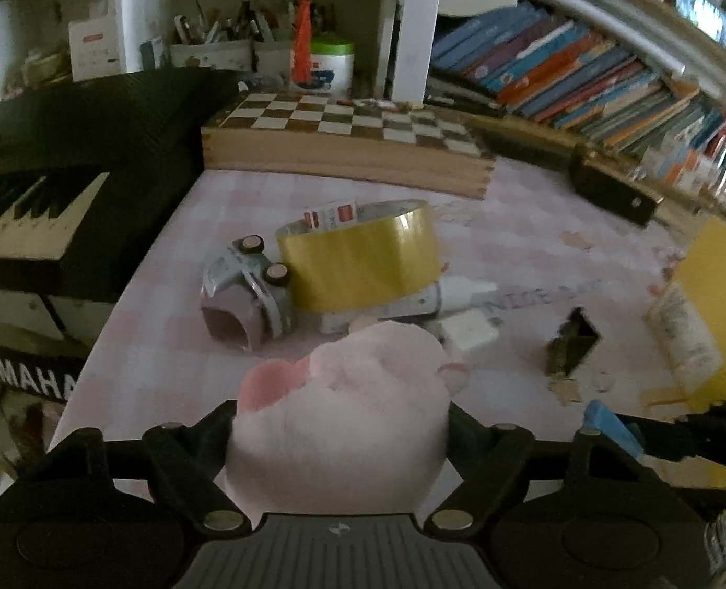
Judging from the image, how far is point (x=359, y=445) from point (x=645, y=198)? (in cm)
around 49.0 cm
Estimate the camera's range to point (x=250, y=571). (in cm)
around 4.5 cm
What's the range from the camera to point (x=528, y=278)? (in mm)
around 289 mm
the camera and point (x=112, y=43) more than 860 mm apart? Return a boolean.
false
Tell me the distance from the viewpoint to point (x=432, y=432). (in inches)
around 4.4 in
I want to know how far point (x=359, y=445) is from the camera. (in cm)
around 10.0 cm
